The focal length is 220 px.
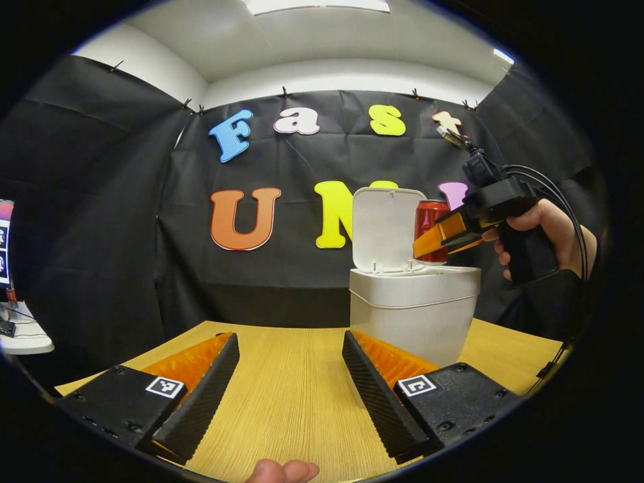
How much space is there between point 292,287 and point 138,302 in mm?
635

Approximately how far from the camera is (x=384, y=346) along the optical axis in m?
0.12

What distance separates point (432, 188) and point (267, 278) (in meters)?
0.81

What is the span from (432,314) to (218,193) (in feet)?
2.88

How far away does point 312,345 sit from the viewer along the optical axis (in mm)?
595

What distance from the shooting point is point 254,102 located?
0.88 m

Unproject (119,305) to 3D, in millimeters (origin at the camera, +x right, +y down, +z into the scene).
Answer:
(-733, 268, 484)

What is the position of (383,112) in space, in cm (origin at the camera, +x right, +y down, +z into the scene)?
(33.7, -74.1, 87.8)

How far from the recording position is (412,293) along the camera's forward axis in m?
0.26

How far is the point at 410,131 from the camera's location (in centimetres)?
86.9

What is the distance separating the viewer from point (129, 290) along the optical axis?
21.45 inches

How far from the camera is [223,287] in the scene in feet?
2.48

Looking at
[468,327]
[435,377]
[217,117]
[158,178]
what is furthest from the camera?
[217,117]

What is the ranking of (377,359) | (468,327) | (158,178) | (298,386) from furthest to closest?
1. (158,178)
2. (298,386)
3. (468,327)
4. (377,359)

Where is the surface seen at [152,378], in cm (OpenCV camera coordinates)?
(-7.2, 7.0, 5.3)

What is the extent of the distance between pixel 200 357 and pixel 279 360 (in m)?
0.47

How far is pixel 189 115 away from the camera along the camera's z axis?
0.81 metres

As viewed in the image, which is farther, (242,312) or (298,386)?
(242,312)

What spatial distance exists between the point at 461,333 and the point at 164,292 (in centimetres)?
99.6

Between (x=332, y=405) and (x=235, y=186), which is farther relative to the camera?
(x=235, y=186)

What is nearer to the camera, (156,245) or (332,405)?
(332,405)

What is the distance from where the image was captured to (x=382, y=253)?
0.44 m

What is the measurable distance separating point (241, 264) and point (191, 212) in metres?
0.34
